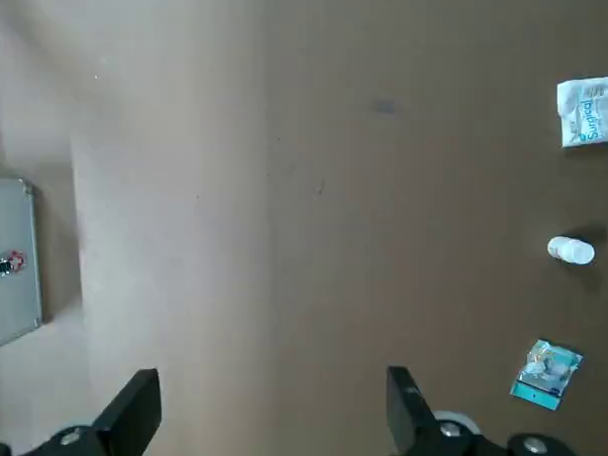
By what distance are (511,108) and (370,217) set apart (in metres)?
0.254

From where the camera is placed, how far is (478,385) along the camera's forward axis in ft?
2.018

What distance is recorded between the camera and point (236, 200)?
0.606m

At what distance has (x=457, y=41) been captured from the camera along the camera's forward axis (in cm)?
56.0

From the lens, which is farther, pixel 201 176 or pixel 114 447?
pixel 201 176

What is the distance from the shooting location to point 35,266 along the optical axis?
0.628 meters

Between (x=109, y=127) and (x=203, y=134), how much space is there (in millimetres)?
151

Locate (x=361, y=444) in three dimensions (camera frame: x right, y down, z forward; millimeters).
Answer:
(94, 359, 640)

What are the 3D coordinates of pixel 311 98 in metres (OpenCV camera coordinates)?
(0.011, -0.192, 0.582)

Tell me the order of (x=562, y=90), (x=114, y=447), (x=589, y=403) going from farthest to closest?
(x=589, y=403)
(x=562, y=90)
(x=114, y=447)

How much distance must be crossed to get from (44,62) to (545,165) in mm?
774

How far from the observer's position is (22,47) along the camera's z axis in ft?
1.975

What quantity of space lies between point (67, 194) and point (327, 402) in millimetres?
542

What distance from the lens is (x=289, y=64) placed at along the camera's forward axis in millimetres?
578

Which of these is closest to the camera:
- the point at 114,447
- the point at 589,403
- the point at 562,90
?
the point at 114,447

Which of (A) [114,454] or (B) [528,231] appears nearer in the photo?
(A) [114,454]

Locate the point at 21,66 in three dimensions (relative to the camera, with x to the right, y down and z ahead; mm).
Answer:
(-442, -254, 605)

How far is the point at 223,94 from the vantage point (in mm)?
589

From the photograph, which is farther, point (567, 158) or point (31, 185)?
point (31, 185)

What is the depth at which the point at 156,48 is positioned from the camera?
588 millimetres

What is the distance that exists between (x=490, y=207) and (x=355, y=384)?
1.141ft

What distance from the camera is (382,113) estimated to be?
57.8 centimetres

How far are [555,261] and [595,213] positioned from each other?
8.8cm
